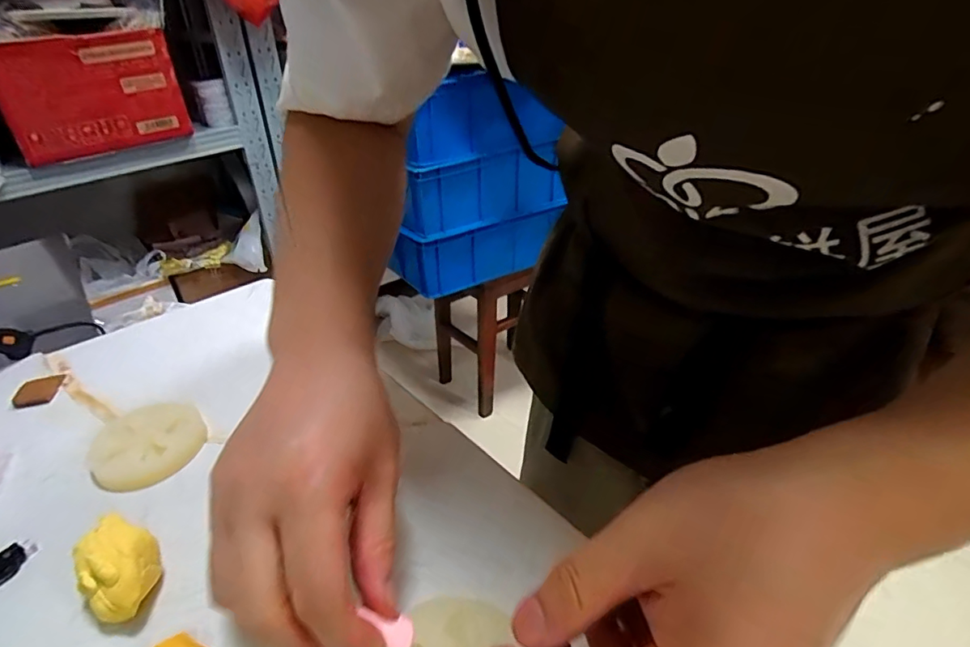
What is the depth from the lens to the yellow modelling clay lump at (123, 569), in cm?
28.0
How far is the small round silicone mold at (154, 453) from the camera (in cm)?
38.0
